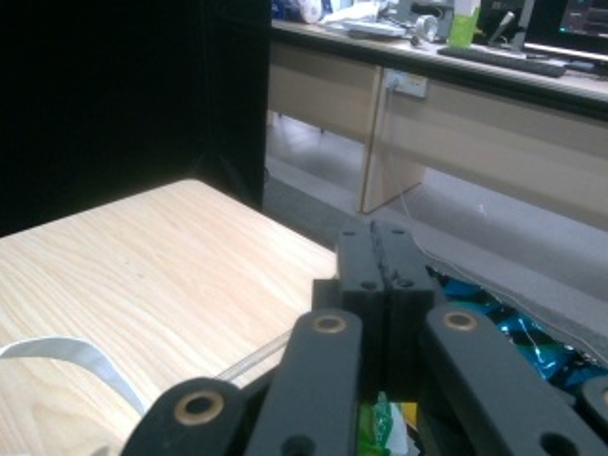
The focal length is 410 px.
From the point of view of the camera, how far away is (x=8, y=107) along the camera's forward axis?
1.093m

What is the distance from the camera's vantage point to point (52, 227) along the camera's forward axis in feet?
1.901

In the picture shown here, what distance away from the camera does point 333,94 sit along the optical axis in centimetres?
174.7

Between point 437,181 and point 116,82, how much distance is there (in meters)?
1.656

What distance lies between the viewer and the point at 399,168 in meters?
1.903

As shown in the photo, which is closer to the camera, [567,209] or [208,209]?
[208,209]

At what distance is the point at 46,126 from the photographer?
1.167m

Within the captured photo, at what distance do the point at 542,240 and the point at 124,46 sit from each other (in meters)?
1.821

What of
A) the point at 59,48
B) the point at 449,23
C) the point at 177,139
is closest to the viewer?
the point at 59,48

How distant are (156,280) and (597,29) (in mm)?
1677

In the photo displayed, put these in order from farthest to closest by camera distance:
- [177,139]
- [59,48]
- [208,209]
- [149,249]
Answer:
[177,139] → [59,48] → [208,209] → [149,249]

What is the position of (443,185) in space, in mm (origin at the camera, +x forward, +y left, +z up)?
(2227, -770, 236)

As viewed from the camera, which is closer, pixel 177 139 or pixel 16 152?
pixel 16 152

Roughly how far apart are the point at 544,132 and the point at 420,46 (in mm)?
569

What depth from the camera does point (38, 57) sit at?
3.611ft

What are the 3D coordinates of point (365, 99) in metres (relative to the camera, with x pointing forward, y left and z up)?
(1.646, -0.250, 0.515)

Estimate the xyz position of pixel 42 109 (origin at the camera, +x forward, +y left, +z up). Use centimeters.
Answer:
(114.7, 69.5, 31.8)

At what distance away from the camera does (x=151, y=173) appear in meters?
1.456

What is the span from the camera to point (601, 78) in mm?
1327

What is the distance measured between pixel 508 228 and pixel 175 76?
1558 millimetres

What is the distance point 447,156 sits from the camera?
5.027 feet

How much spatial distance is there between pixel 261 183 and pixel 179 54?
0.501 metres
